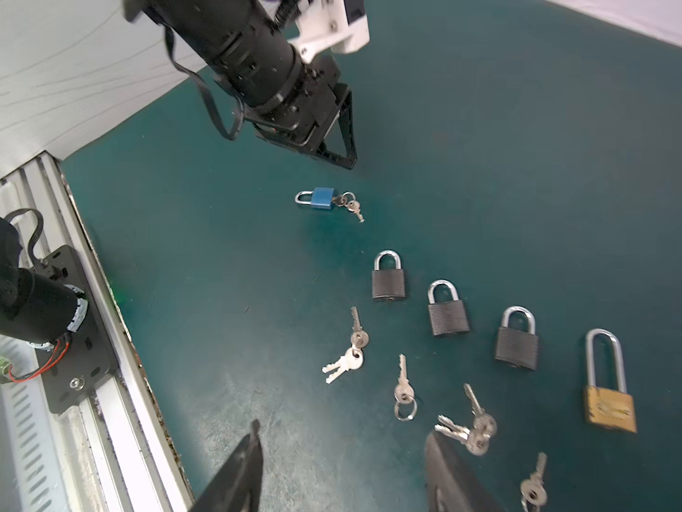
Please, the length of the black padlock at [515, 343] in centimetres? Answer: around 5.5 cm
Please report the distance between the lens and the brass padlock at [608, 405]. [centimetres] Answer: around 23.9 cm
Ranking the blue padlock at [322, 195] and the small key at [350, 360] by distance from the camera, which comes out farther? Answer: the blue padlock
